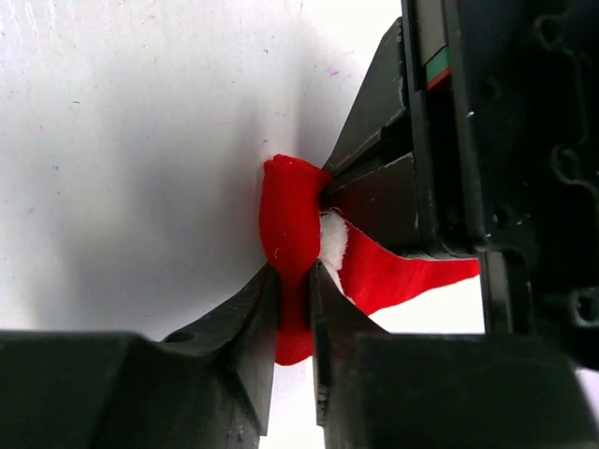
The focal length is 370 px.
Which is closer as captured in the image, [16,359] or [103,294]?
[16,359]

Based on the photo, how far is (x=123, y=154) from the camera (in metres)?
0.107

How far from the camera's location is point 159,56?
0.344ft

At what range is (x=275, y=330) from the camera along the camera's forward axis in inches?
4.88

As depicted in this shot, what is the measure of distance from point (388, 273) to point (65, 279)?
0.132 metres

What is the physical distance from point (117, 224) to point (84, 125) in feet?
0.098

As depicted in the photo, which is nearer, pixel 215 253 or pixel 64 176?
pixel 64 176

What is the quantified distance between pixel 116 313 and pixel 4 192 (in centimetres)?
4.9

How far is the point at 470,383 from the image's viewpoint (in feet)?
0.101

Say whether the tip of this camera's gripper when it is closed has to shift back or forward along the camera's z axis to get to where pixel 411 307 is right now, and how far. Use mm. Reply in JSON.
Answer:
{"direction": "forward", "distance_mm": 72}

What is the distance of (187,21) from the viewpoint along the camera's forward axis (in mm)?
106

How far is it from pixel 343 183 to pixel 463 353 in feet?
0.271

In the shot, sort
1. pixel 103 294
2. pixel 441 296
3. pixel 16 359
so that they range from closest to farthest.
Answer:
pixel 16 359, pixel 103 294, pixel 441 296

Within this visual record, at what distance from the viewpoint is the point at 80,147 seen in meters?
0.100

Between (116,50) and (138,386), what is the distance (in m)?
0.095

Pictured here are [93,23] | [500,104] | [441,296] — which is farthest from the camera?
[441,296]

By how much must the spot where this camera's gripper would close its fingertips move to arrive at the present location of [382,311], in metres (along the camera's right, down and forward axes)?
(0.047, 0.031, 0.055)

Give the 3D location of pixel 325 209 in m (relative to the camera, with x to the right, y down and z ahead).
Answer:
(0.007, -0.005, 0.133)

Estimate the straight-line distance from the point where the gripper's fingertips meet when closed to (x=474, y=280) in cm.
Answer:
16.6

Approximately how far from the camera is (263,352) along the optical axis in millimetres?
95

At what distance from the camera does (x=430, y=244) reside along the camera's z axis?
6.8 centimetres

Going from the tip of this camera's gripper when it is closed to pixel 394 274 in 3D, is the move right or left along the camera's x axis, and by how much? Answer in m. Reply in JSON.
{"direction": "right", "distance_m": 0.048}

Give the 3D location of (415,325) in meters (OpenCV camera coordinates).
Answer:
(0.068, 0.065, 0.232)

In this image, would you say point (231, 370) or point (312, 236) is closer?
point (231, 370)

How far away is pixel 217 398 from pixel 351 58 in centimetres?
13.1

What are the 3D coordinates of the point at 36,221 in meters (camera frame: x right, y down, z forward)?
(-0.074, 0.000, 0.099)

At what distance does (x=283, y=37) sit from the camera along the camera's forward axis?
4.91 inches
